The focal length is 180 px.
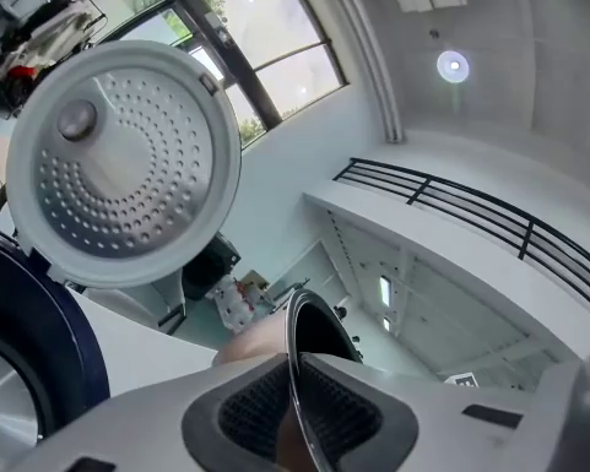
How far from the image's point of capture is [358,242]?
399.4cm

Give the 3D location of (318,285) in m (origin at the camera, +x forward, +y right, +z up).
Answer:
(5.313, 0.690, -1.435)

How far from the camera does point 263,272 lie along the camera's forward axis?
13.478 ft

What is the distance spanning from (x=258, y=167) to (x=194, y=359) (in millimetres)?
3203

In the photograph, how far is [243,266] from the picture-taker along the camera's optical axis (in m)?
3.777

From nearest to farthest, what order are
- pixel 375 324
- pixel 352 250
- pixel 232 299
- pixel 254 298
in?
pixel 232 299 → pixel 254 298 → pixel 352 250 → pixel 375 324

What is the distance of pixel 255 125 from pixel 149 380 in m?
3.767

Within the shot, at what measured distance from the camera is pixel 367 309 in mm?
6282

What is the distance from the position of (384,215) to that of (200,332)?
111.52 inches

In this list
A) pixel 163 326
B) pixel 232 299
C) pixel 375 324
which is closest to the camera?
pixel 163 326

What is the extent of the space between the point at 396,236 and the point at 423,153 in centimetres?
252.7

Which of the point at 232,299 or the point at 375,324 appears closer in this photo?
the point at 232,299

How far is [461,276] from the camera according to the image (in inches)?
61.01

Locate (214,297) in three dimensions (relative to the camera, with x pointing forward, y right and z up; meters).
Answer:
(2.894, -1.380, -1.015)

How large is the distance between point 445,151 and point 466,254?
2.855m

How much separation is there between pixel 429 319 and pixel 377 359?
3031mm

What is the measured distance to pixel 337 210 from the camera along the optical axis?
314.5cm

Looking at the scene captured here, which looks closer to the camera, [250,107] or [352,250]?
[250,107]

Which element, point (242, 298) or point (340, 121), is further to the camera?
point (340, 121)

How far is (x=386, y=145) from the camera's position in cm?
420.9

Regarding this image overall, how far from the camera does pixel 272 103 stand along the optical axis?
314.9cm

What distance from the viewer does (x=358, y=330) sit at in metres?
5.970

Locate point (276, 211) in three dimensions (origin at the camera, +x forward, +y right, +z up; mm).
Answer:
(3722, -365, 493)
